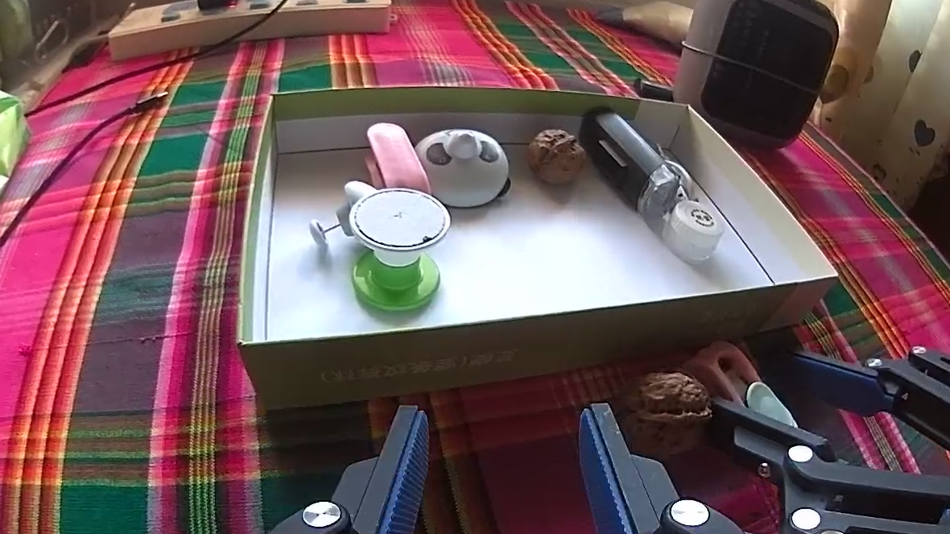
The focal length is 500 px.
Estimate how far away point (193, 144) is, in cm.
22.7
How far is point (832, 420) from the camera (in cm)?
18.2
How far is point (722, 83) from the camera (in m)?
0.308
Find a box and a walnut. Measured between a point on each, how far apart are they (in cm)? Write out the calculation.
Box: at (552, 277), depth ≈ 20.5 cm
Walnut: at (557, 157), depth ≈ 23.3 cm
Gap across the image ≈ 5.9 cm
Depth gap = 23.3 − 20.5 = 2.8 cm
Total distance = √(gap across the image² + depth gap²) = √(5.9² + 2.8²) = 6.5 cm
